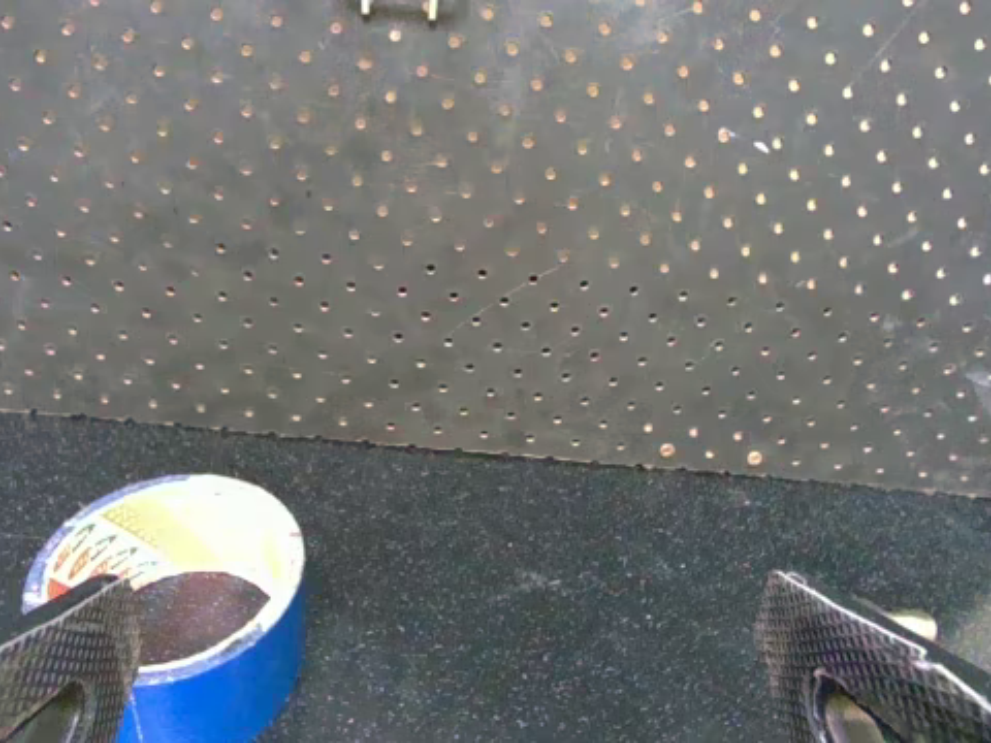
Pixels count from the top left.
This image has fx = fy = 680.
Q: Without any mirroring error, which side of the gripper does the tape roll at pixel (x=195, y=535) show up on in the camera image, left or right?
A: left
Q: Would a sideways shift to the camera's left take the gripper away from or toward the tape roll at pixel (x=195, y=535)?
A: toward
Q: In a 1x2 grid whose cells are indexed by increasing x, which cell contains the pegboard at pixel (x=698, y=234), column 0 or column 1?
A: column 1
